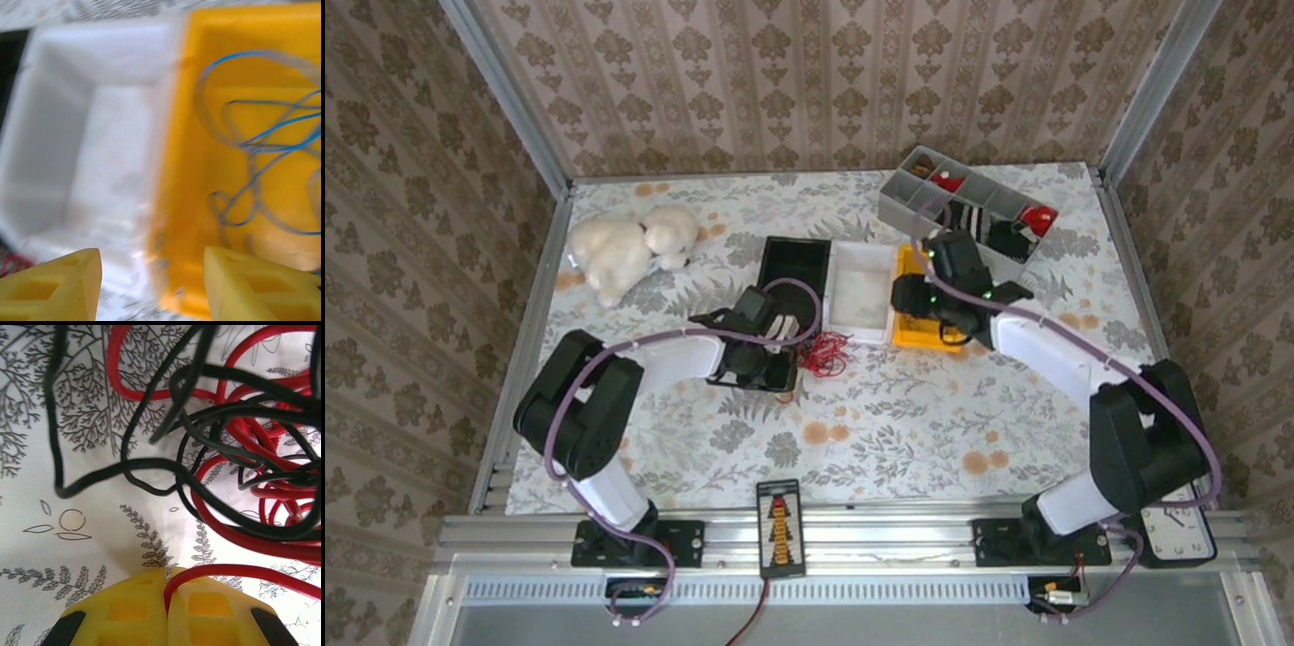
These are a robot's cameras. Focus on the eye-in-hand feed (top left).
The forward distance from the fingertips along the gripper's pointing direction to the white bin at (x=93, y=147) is 16.0 cm.
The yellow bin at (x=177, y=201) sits 5.1 cm from the gripper's fingertips.
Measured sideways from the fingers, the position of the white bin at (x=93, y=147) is 5.2 cm left.
